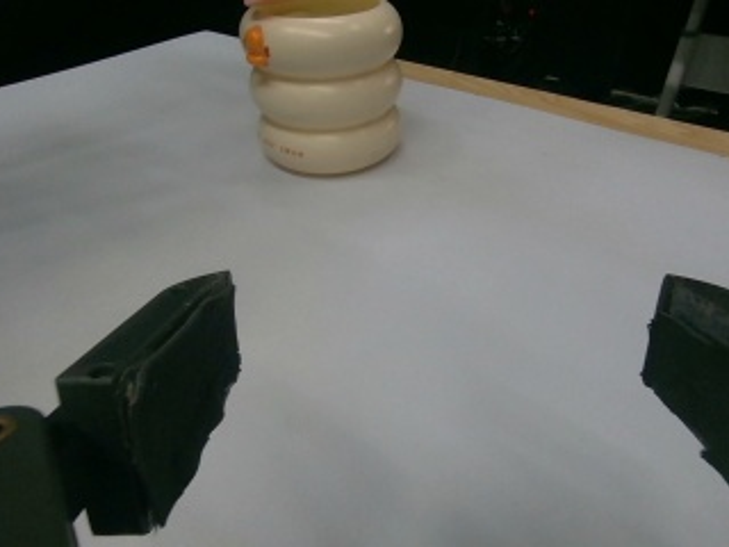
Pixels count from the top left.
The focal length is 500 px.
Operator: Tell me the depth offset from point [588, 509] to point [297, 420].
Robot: 3.5 cm.
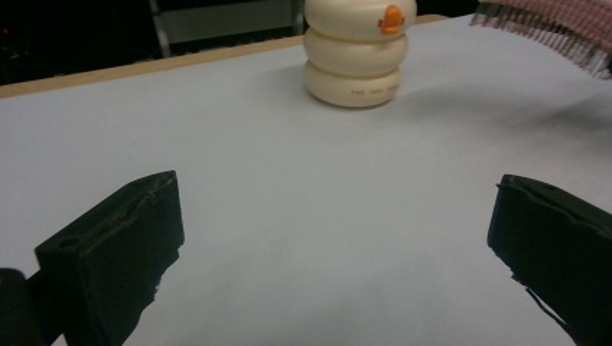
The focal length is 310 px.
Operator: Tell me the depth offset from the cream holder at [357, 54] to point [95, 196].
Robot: -6.1 cm.
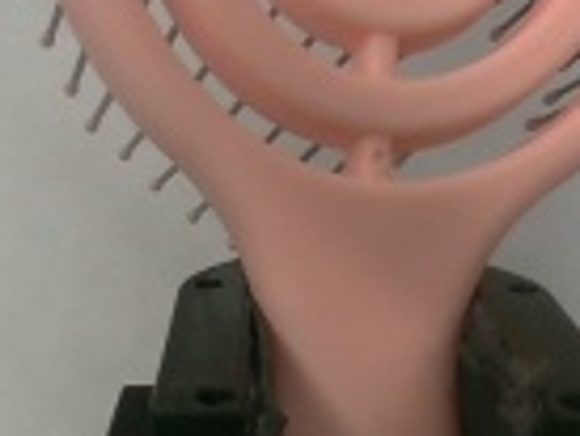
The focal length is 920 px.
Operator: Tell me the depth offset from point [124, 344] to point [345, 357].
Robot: -8.1 cm.
